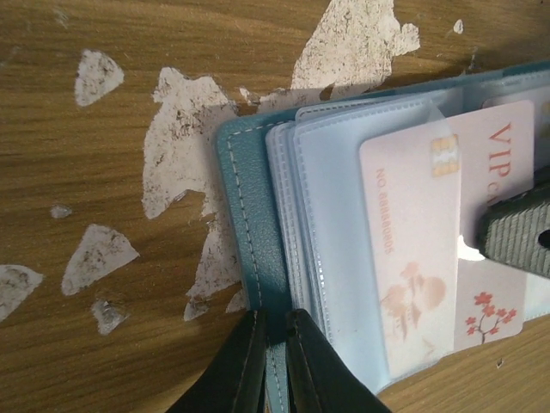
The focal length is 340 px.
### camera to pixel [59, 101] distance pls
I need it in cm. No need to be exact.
7 centimetres.

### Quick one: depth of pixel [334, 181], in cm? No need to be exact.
9 centimetres.

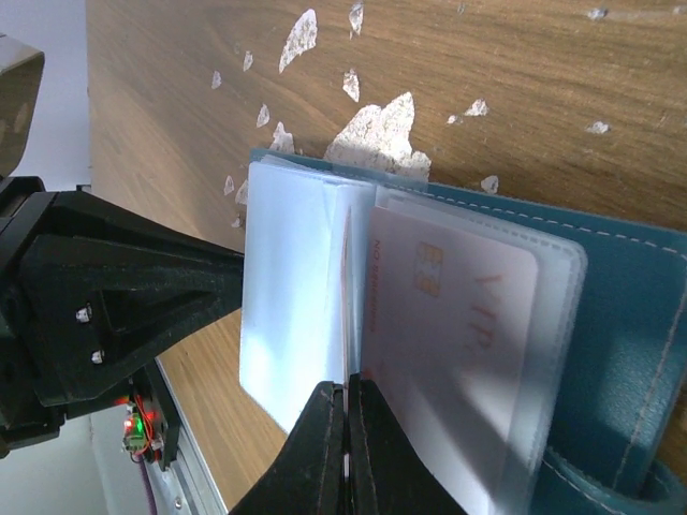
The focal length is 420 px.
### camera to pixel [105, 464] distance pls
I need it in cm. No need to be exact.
72 centimetres.

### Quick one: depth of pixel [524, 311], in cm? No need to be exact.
8 centimetres.

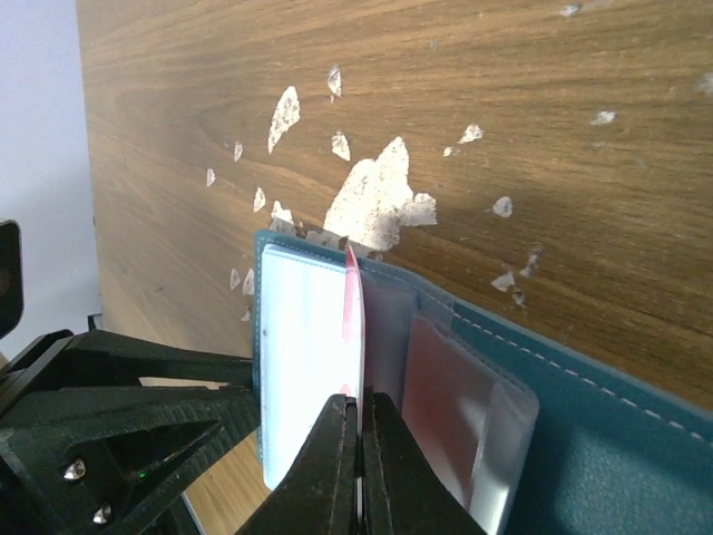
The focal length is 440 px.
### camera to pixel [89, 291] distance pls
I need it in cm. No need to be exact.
56 centimetres.

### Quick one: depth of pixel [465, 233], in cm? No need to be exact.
10 centimetres.

